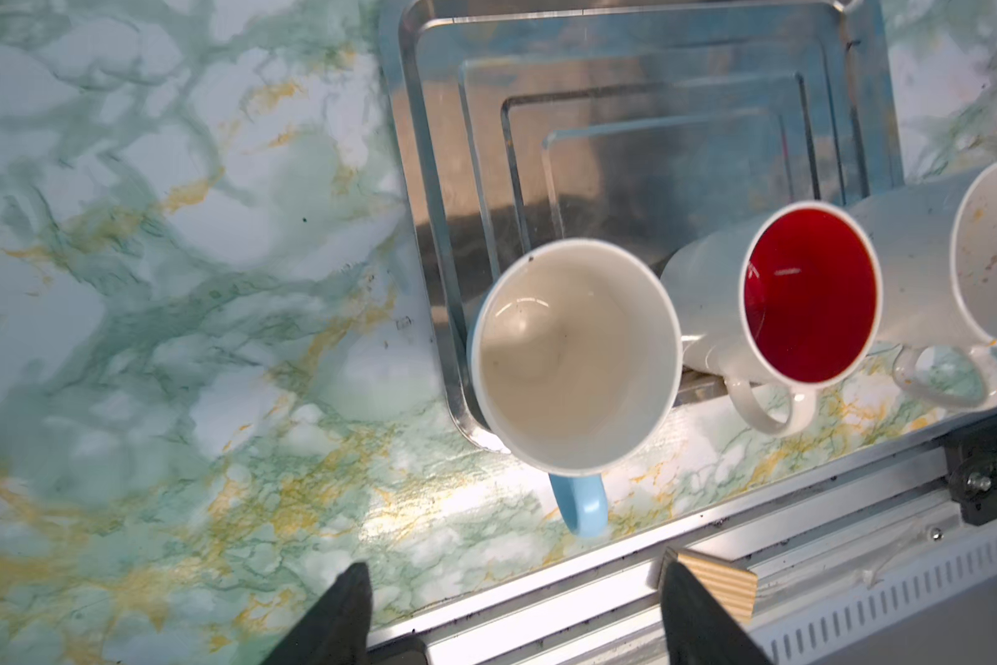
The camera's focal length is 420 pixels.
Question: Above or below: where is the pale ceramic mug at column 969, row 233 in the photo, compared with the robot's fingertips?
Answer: In the photo, the pale ceramic mug at column 969, row 233 is above the robot's fingertips.

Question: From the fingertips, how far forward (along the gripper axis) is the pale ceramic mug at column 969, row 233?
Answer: The pale ceramic mug at column 969, row 233 is 194 millimetres ahead.

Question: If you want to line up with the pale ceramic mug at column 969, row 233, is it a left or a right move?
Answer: My answer: right.

